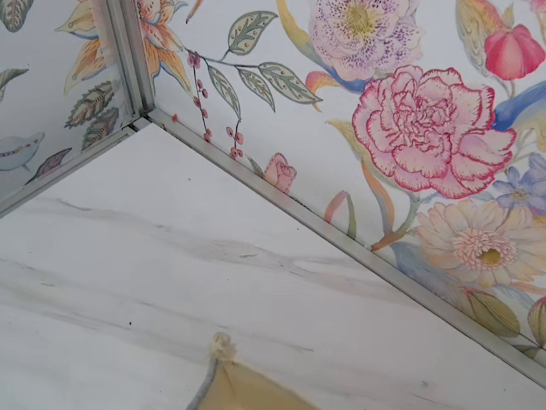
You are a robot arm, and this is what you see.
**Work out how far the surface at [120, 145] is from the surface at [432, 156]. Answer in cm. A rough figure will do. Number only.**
43

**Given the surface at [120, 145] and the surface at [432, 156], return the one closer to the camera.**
surface at [432, 156]

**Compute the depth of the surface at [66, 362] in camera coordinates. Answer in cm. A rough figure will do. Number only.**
42

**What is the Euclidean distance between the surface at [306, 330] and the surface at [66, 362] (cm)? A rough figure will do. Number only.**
25

